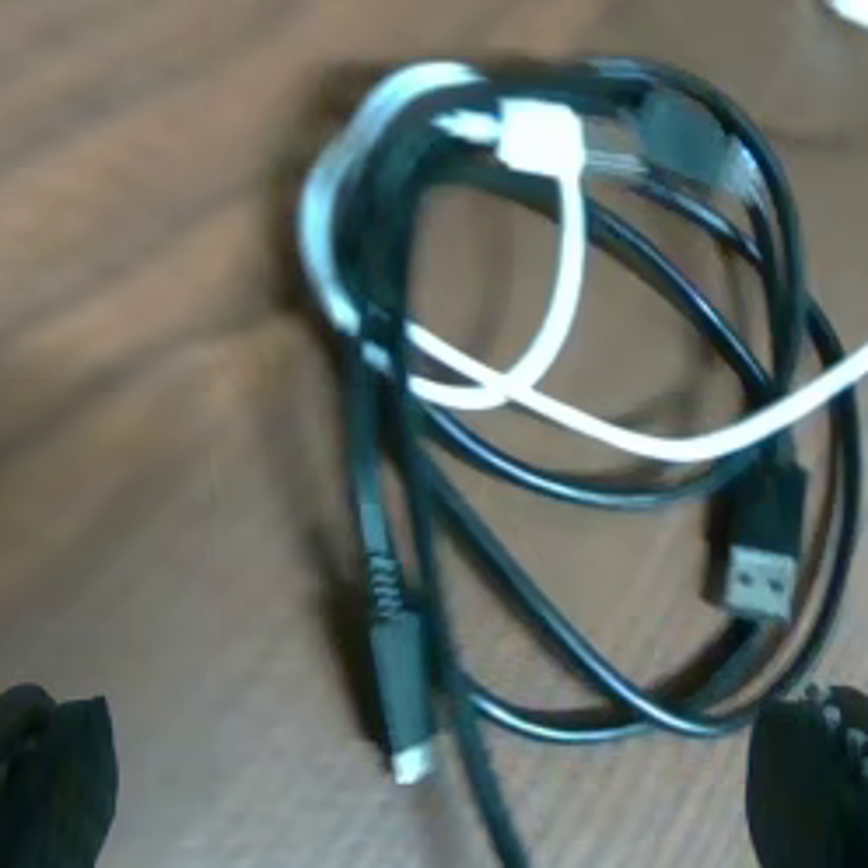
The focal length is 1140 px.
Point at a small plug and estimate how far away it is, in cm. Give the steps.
Position in the image: (761, 579)
Edge pixels: (758, 617), (774, 457)
Apparent size = √((774 − 758)² + (617 − 457)²) = 161 px
Physical size ≈ 3.3 cm
Depth = focal length × physical size / apparent size = 1140 × 3.3 / 161 = 23.4 cm
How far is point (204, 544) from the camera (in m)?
0.179
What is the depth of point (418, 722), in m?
0.178
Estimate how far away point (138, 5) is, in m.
0.209
